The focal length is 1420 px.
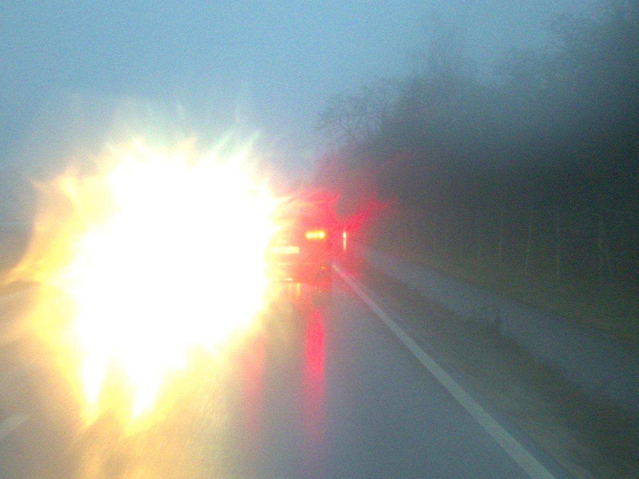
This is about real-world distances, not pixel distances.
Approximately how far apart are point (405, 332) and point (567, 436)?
8.12 meters

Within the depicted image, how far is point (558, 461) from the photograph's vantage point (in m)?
9.13

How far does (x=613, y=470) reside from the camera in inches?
347

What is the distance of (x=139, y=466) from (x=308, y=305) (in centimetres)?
1628

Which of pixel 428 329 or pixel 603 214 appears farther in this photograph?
pixel 603 214

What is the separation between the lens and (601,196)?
3883 centimetres

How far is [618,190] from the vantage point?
33260 mm

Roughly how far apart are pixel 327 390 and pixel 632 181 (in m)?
11.7

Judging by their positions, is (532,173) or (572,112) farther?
(532,173)

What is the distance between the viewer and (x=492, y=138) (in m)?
47.9

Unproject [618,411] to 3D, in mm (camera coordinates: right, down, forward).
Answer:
(2208, 1264, 10554)

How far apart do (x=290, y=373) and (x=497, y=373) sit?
10.7m

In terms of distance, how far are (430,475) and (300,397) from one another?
53.2ft

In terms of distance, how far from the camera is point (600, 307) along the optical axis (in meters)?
26.3

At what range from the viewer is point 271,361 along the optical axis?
24769 millimetres

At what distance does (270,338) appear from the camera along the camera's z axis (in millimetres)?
24616

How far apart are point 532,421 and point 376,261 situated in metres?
13.6

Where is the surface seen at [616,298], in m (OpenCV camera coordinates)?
(6.12, 1.20, 29.36)

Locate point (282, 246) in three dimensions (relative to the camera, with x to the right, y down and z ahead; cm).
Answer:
(-64, 12, 2470)

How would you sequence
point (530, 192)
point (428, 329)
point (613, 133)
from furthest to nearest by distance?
point (530, 192), point (613, 133), point (428, 329)

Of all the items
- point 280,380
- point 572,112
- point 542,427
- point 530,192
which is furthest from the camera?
point 530,192

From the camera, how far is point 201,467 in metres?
8.40

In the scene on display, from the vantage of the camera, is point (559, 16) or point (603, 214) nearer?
point (603, 214)
